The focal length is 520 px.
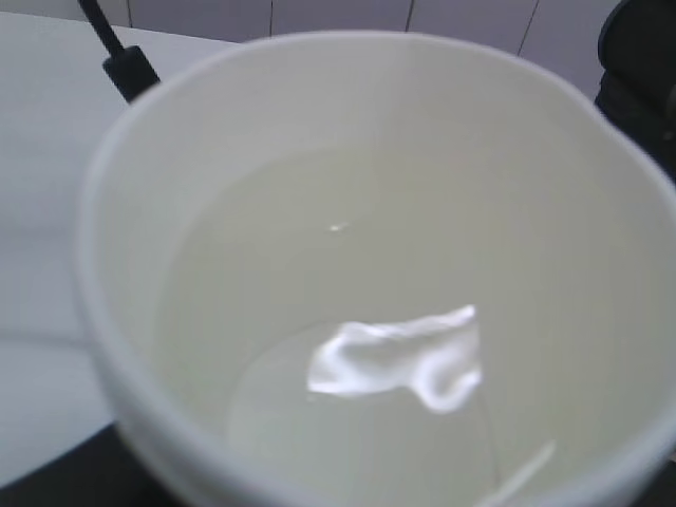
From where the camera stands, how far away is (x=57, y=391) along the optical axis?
278mm

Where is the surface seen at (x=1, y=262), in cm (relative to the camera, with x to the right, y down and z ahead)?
(-21.5, 1.7, 33.6)

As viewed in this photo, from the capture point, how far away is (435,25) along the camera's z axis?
124.4 centimetres

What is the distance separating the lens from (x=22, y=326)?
303 mm

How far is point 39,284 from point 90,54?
32.3 cm

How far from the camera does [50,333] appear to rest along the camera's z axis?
0.304 meters

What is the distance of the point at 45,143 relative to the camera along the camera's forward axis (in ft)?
1.415

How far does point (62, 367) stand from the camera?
0.289m

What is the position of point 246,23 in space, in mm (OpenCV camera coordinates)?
(-219, -508, 1249)

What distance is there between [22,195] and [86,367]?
0.534ft

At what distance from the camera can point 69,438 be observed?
261 millimetres

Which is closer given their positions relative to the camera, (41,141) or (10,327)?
(10,327)

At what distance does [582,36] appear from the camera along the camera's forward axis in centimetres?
131.1

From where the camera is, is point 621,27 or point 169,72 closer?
point 621,27

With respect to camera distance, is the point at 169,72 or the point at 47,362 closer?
the point at 47,362

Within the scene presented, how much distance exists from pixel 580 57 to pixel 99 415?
4.631 feet

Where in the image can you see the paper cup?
(359, 211)

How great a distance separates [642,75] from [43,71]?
51.2 centimetres
